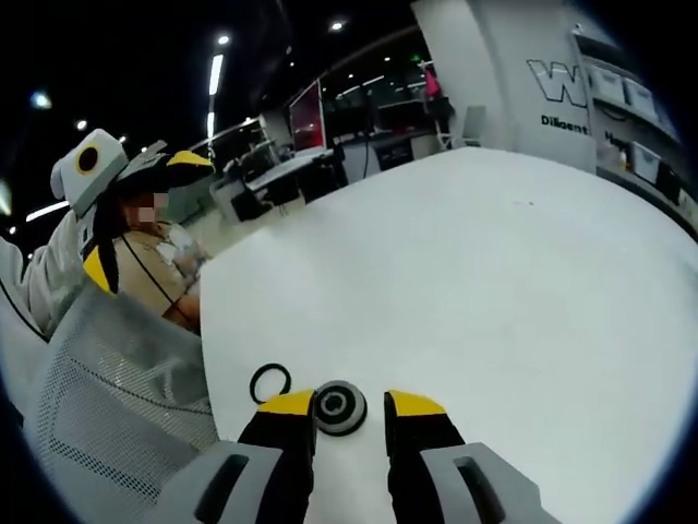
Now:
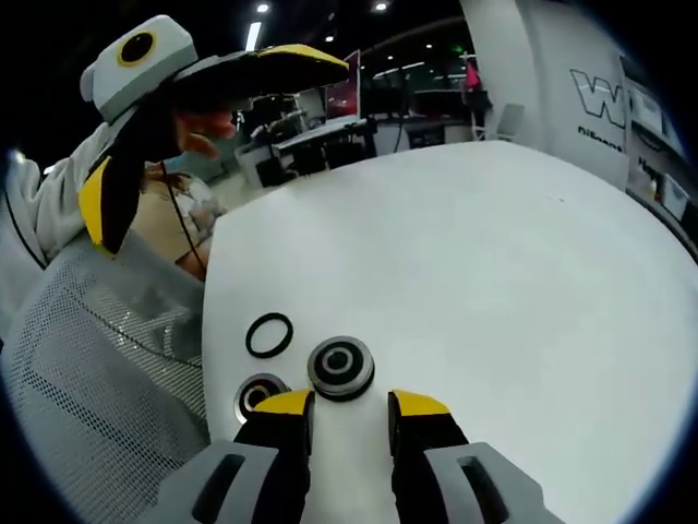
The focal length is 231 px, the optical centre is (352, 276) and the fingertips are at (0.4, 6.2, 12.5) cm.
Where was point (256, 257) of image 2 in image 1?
[246, 307]
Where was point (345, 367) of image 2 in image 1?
[340, 408]
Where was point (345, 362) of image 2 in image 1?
[340, 404]
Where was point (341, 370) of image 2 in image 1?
[337, 411]
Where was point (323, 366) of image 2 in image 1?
[321, 409]
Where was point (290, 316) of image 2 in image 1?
[286, 364]
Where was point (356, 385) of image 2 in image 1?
[351, 421]
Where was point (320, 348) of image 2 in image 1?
[317, 393]
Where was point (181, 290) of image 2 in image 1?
[178, 347]
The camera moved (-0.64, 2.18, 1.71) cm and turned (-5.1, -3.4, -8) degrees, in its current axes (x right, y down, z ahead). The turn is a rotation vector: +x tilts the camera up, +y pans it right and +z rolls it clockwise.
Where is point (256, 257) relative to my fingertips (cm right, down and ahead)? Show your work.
In image 1: (246, 307)
Lens distortion: too large to triangulate
Depth ~ 29.2 cm
Right of the camera ~ -12.8 cm
Down from the camera ~ -2.7 cm
Offset = (right, down, depth) - fingertips = (-12.8, -2.7, 29.2) - (0.4, 6.2, 12.5) = (-13.2, -8.9, 16.7) cm
Between the fingers? no
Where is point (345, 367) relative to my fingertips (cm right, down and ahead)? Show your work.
In image 1: (340, 408)
Lens distortion: too large to triangulate
Depth ~ 13.2 cm
Right of the camera ~ -0.4 cm
Down from the camera ~ 5.5 cm
Offset = (right, down, depth) - fingertips = (-0.4, 5.5, 13.2) - (0.4, 6.2, 12.5) = (-0.8, -0.7, 0.7) cm
Between the fingers? maybe
